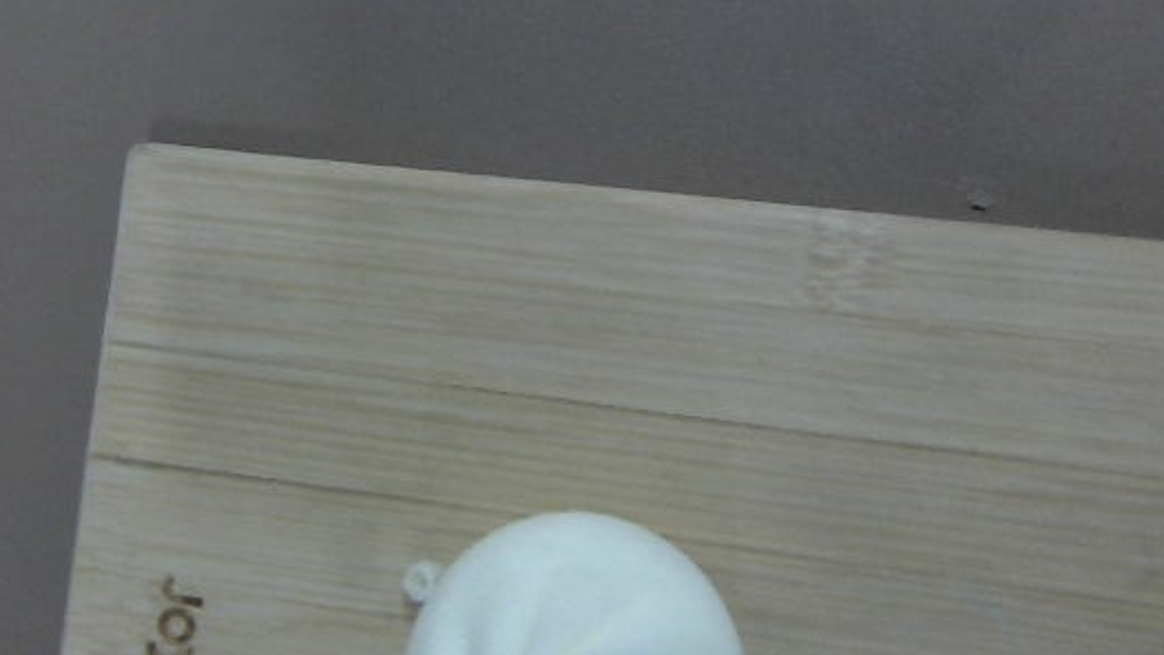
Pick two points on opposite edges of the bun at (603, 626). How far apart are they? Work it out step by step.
Real size: about 5.4 cm
Edges: (414, 626), (735, 626)
Size in the image = 735 - 414 = 321 px
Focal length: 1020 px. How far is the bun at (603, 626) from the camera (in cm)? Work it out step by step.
Distance from the camera = focal length * real size / size in the image = 1020 * 5.4 / 321 = 17.2 cm
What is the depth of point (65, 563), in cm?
22.3
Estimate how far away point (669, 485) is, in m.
0.19
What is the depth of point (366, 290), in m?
0.20
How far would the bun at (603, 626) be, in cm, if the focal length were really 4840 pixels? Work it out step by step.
Distance from the camera = focal length * real size / size in the image = 4840 * 5.4 / 321 = 81.4 cm
